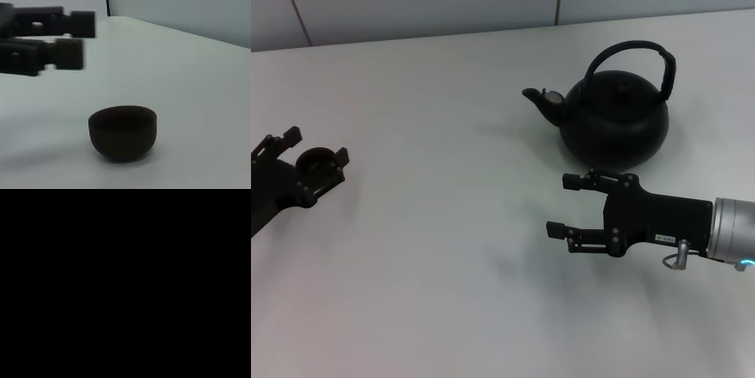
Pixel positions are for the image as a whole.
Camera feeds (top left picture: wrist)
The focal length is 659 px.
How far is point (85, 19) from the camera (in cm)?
50.5
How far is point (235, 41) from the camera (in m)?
0.765
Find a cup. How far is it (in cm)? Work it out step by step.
Pixel: (123, 132)
Endpoints: (89, 134), (156, 134)
Apparent size = 156 - 89 = 67 px
Physical size: about 4.8 cm
Distance from the camera = focal length * physical size / apparent size = 659 * 4.8 / 67 = 47.2 cm
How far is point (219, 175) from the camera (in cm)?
44.9
